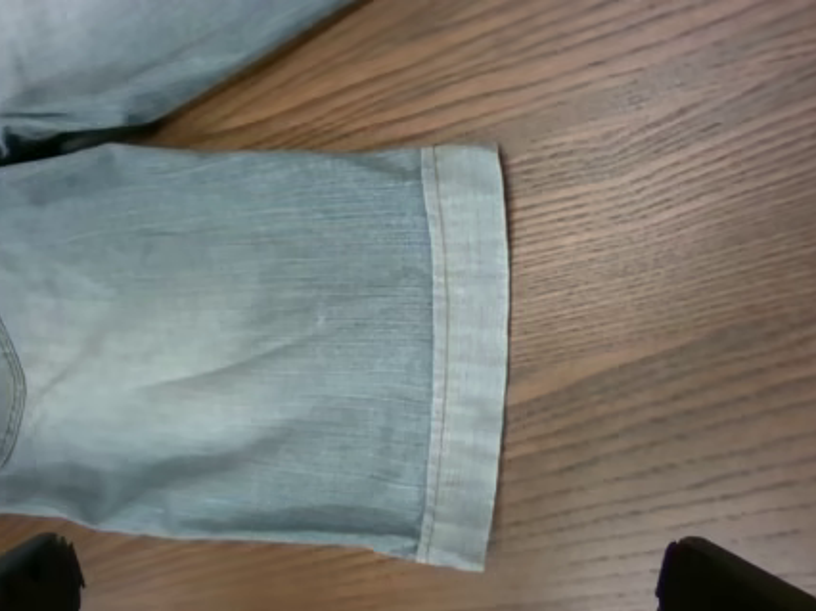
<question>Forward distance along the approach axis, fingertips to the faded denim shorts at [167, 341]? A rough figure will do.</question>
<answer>~26 centimetres.</answer>
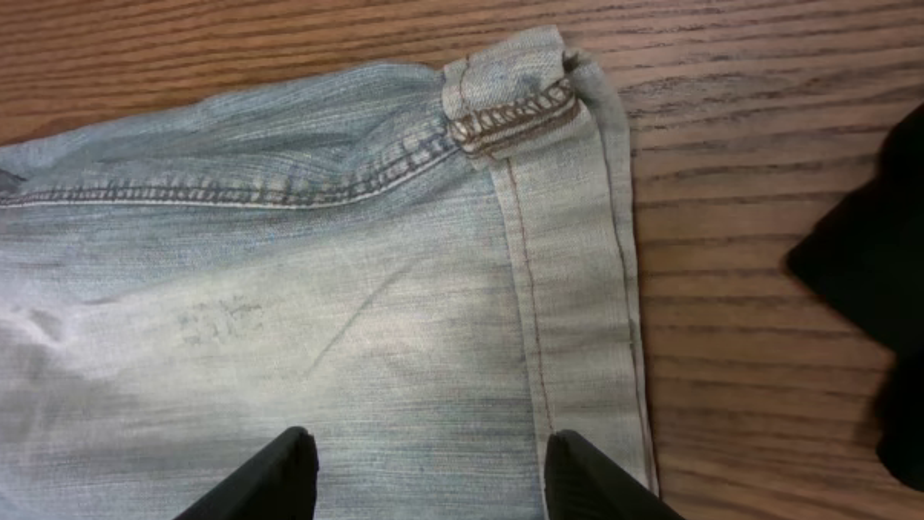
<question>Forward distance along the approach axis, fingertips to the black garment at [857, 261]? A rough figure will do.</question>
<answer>~5 centimetres.</answer>
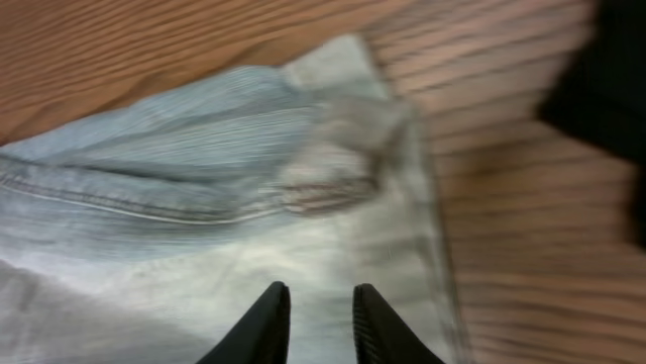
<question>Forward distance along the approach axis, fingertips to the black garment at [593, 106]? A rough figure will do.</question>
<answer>~4 centimetres.</answer>
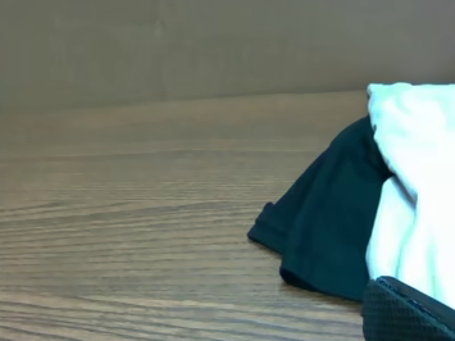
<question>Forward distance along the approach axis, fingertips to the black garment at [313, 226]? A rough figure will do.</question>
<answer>~21 centimetres.</answer>
